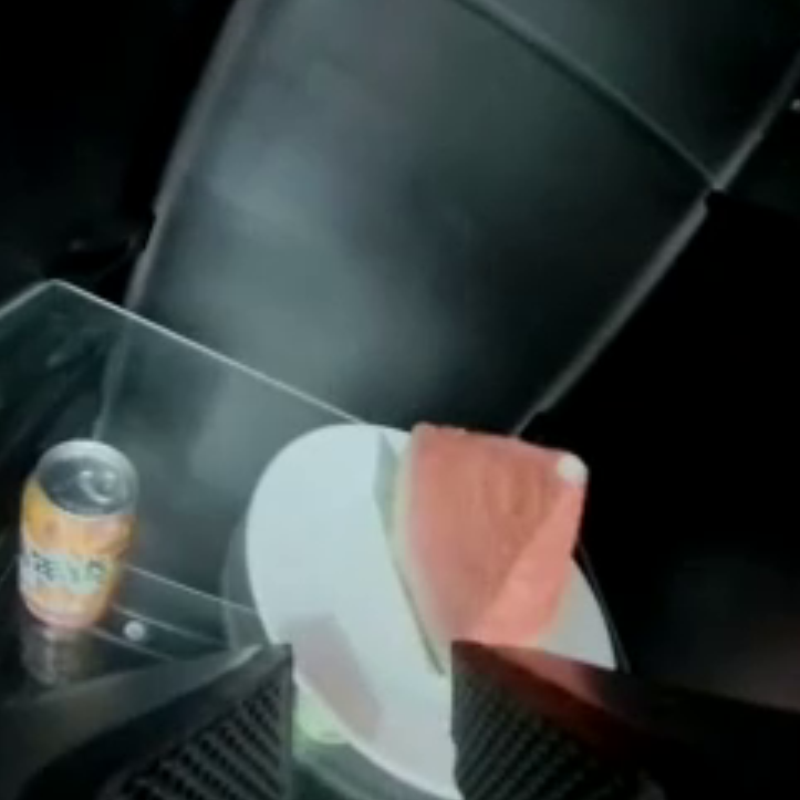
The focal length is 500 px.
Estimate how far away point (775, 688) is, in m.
0.142
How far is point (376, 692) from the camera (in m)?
0.128
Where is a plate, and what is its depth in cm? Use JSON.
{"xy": [320, 582], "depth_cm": 14.9}
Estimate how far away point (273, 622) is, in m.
0.132
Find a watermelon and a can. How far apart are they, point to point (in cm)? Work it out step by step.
Watermelon: at (502, 539), depth ≈ 14.9 cm
Can: at (78, 532), depth ≈ 23.9 cm
Offset across the image ≈ 20.1 cm
Depth offset = 23.9 - 14.9 = 9.0 cm
Distance = √(offset across the image² + depth offset²) = √(20.1² + 9.0²) = 22.0 cm
